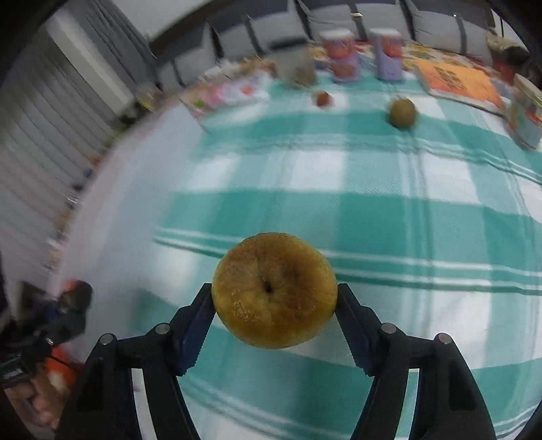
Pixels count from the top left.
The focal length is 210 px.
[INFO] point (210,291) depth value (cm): 10.2
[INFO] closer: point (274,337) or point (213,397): point (274,337)
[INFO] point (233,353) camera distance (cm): 18.4
